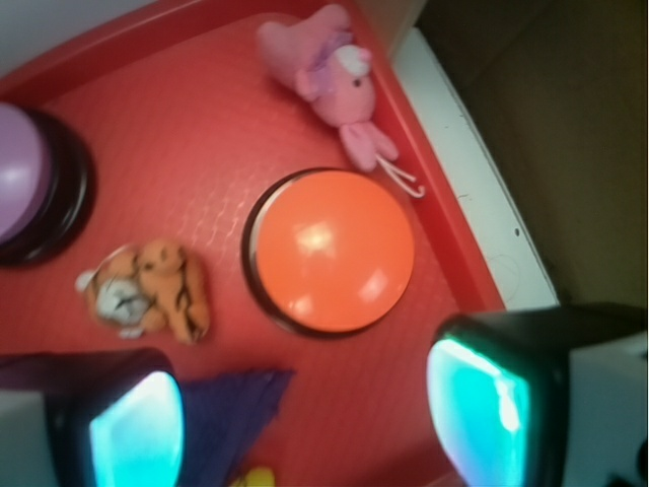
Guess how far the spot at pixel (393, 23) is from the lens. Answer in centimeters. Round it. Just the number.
16
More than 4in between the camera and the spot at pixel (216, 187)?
Yes
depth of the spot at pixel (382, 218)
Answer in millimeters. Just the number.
149
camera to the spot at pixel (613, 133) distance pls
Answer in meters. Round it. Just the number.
0.14
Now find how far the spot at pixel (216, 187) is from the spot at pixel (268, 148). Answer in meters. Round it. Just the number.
0.04
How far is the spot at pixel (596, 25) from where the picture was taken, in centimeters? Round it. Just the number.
12
